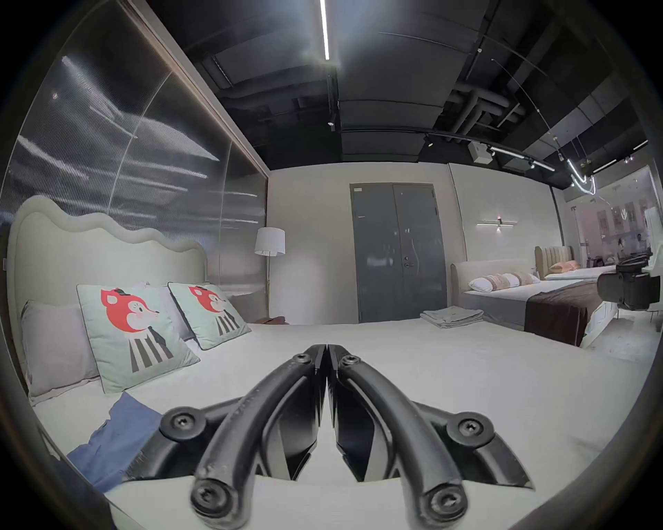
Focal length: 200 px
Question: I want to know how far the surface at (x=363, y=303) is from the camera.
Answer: approximately 2.82 metres

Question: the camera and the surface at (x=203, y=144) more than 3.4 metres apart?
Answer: no

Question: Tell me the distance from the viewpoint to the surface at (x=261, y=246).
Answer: approximately 2.16 metres

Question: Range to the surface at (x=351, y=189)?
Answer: approximately 2.99 metres

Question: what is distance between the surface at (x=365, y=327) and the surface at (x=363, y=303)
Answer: approximately 1.69 metres

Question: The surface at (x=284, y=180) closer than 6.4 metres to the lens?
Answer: yes

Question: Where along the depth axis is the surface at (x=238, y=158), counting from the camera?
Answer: approximately 2.11 metres

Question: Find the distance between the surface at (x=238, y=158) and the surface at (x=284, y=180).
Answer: approximately 1.06 metres

